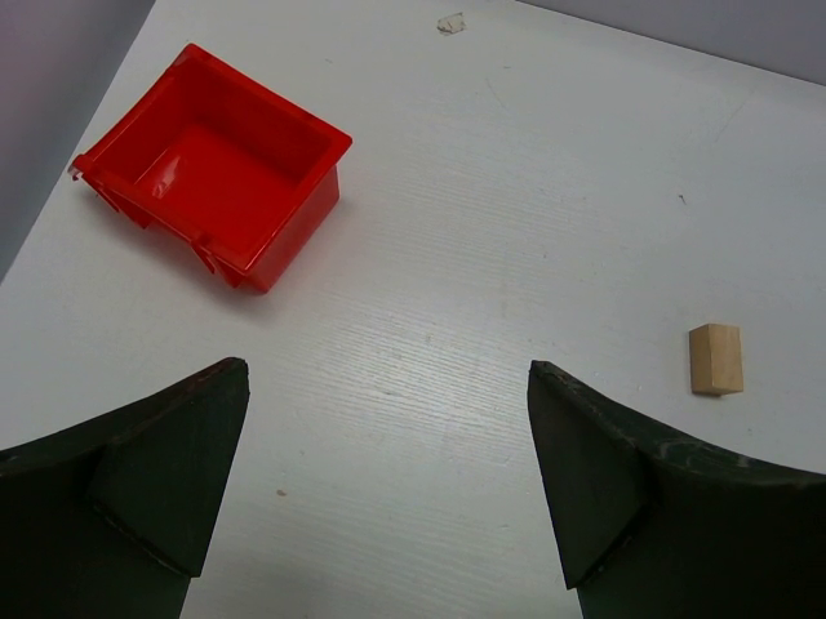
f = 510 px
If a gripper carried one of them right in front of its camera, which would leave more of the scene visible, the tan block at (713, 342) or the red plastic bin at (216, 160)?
the tan block
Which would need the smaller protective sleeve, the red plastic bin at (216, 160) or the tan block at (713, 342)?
the tan block
